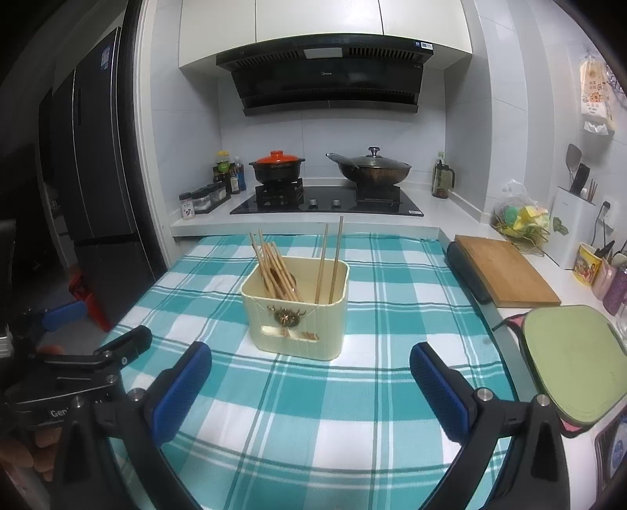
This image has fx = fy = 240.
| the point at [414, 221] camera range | 0.754m |
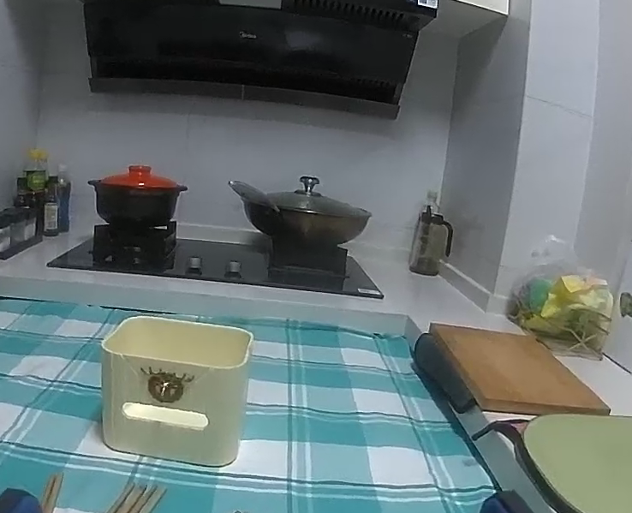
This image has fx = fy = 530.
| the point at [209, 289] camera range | 1.031m |
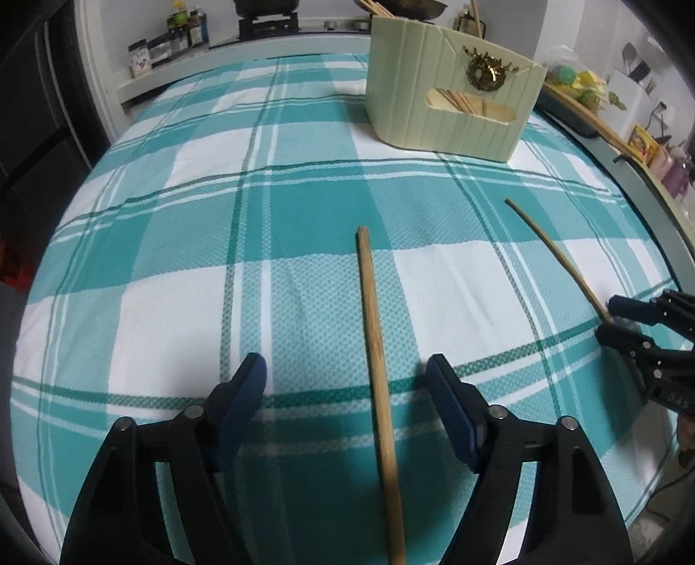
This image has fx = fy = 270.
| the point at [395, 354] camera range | 0.124m |
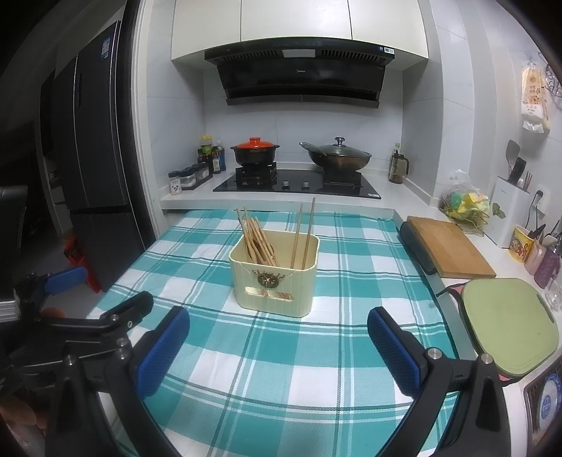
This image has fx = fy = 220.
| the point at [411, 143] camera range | 0.935m |
